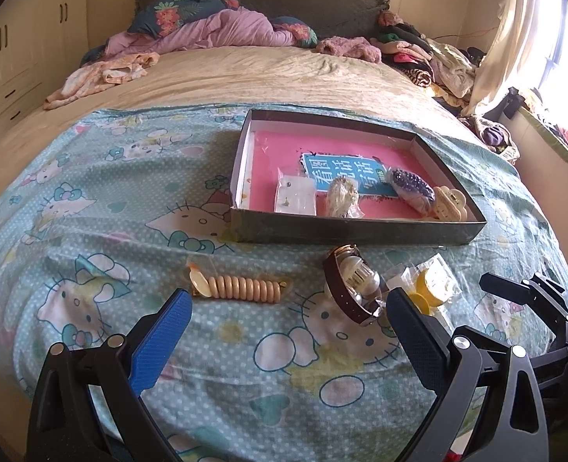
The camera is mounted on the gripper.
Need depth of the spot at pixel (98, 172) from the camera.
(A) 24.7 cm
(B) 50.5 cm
A
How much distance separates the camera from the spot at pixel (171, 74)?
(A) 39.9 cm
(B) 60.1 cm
B
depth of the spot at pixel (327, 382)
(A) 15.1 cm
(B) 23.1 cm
A
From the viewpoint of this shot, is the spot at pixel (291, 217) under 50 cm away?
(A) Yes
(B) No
A
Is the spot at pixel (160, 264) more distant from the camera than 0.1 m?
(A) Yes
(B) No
A
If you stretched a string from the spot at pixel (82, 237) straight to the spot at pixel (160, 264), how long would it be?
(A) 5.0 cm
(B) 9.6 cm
B
